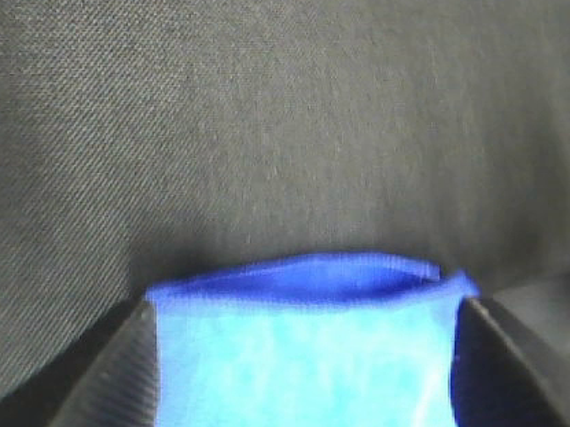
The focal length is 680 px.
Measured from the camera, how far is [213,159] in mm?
296

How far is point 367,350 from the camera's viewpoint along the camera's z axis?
317mm

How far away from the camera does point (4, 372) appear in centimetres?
24.7

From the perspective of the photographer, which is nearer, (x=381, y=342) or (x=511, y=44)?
(x=381, y=342)

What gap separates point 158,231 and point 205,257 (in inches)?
0.91

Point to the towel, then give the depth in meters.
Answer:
(306, 407), 0.297 meters

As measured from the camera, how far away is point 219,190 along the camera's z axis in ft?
0.972

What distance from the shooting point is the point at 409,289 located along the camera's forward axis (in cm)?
33.8

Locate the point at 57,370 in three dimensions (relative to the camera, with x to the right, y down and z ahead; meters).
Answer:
(-0.030, 0.021, 0.093)

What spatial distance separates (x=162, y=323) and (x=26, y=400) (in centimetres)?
18.3

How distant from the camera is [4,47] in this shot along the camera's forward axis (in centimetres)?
25.5

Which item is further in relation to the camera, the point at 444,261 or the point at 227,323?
the point at 444,261

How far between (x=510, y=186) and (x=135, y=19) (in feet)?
0.782

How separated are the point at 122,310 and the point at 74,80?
0.180 meters

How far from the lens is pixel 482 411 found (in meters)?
0.107

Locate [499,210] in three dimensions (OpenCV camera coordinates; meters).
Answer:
(0.125, -0.002, 0.393)

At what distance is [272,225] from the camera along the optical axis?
0.308 meters

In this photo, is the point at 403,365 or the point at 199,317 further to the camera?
the point at 403,365
